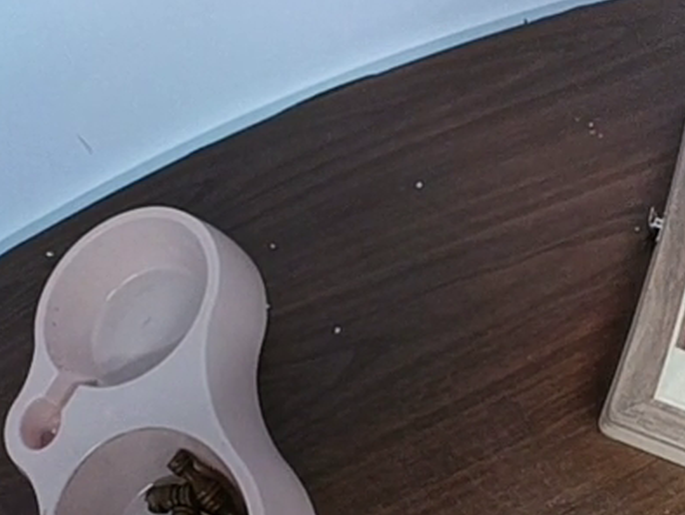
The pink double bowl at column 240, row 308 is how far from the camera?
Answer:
Close to 35.0cm.
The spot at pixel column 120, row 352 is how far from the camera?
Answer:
Close to 37.6cm.
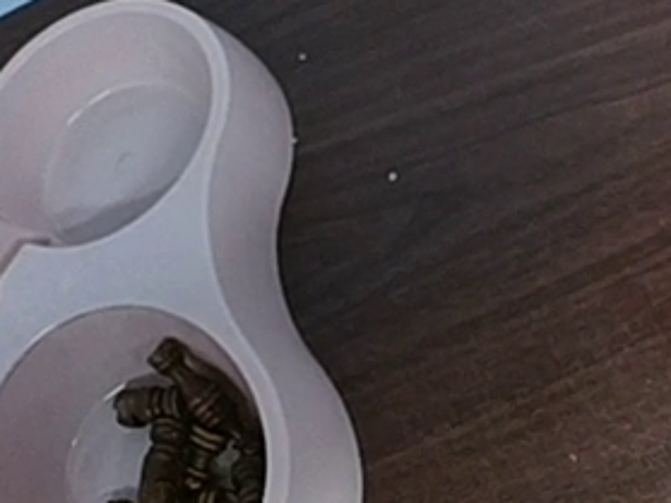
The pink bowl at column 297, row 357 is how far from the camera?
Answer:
Close to 31.2cm.
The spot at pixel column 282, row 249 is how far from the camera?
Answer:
Close to 35.4cm.
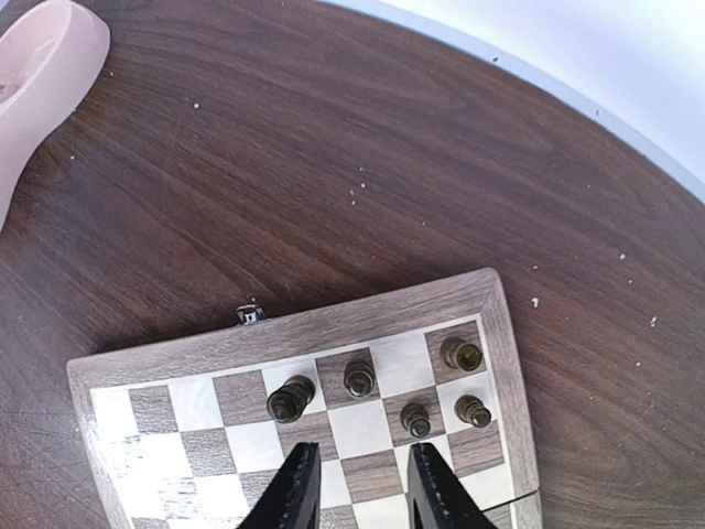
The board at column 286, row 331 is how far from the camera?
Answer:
Close to 20.0cm.
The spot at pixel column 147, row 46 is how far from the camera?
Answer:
Close to 26.1cm.
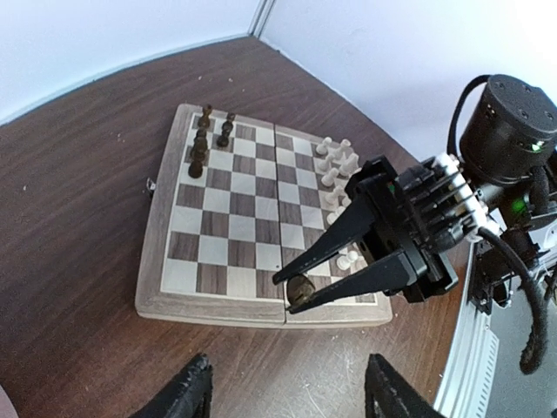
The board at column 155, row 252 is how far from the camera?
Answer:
Close to 26.0cm.
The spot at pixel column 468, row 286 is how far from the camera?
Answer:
Close to 45.8cm.
